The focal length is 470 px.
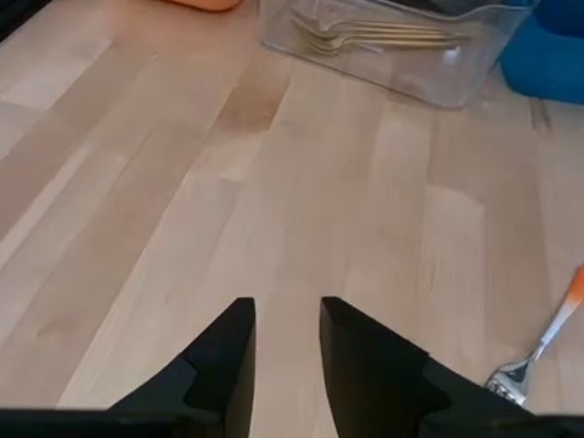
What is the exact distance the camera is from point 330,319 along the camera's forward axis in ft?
0.31

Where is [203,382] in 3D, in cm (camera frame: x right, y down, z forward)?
(-1.3, 2.3, 6.3)

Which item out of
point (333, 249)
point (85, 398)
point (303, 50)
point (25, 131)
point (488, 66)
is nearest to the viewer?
point (85, 398)

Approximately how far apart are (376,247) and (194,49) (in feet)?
0.93

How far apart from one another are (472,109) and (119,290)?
1.218 ft

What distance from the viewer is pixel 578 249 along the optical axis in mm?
377

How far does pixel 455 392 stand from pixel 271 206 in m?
0.30

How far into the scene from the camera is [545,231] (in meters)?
0.38

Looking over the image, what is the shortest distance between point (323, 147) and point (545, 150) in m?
0.21

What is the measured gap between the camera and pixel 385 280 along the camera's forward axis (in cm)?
33.1

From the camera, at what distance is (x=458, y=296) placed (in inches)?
13.07

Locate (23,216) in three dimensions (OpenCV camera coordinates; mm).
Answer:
(-193, -2, 315)

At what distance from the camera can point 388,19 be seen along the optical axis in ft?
1.43

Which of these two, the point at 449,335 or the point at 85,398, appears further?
the point at 449,335

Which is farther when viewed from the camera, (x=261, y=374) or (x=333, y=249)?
(x=333, y=249)

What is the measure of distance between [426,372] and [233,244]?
0.27 m

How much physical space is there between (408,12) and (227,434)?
0.43 metres

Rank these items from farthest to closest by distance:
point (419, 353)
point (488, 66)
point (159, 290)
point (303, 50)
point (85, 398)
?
point (303, 50) → point (488, 66) → point (159, 290) → point (85, 398) → point (419, 353)

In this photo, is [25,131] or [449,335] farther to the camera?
[25,131]

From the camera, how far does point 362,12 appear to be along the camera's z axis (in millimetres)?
442

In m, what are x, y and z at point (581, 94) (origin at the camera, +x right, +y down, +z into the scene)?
(0.285, -0.123, 0.495)

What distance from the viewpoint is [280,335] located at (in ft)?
0.96

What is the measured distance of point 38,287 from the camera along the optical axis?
0.928 feet
